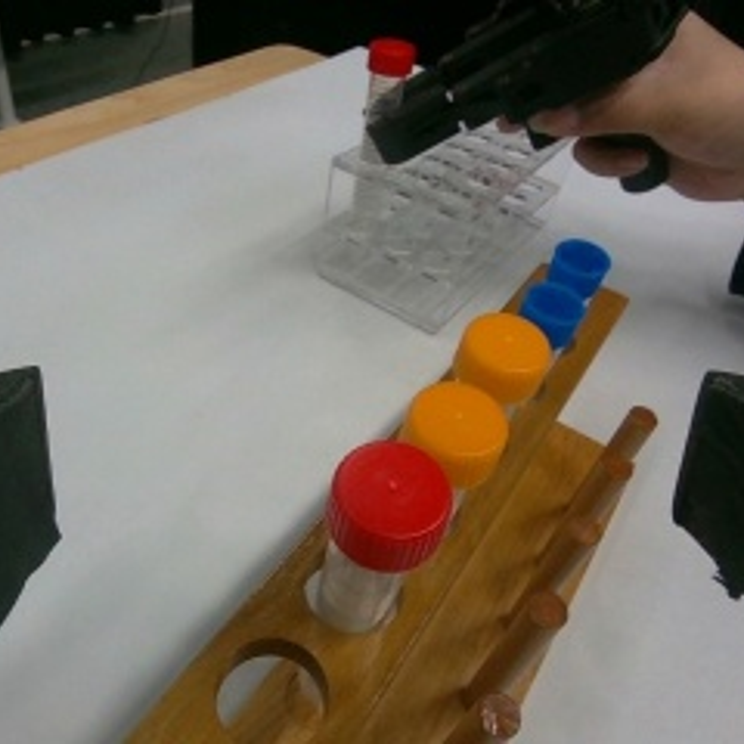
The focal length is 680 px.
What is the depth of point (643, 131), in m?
0.303
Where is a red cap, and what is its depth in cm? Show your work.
Location: (389, 503)
Opposite edges: (369, 565), (408, 447)
Apparent span = √((408 - 369)² + (565 - 447)²) = 124 px
Actual span ≈ 2.1 cm
Depth = focal length × actual span / apparent span = 680 × 2.1 / 124 = 11.5 cm
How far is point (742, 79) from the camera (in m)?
0.289
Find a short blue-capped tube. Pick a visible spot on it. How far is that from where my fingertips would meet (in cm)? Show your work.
Where the fingertips would meet: pixel (358, 417), depth ≈ 11.4 cm
Short blue-capped tube: pixel (553, 305), depth ≈ 17.9 cm
Forward = object depth - fingertip depth = 17.9 - 11.4 = 6.5 cm
Right of the fingertips ≈ 5.7 cm
Down from the fingertips ≈ -2.5 cm
Straight-line distance = √(forward² + right² + down²) = √(6.5² + 5.7² + (-2.5)²) = 9.0 cm
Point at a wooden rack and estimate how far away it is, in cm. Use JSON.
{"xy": [503, 578], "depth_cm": 23.7}
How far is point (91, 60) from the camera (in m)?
2.239
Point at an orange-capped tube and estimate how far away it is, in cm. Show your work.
Location: (503, 351)
Opposite edges: (466, 332), (542, 381)
Apparent span = √((542 - 466)² + (381 - 332)²) = 90 px
Actual span ≈ 2.0 cm
Depth = focal length × actual span / apparent span = 680 × 2.0 / 90 = 15.1 cm
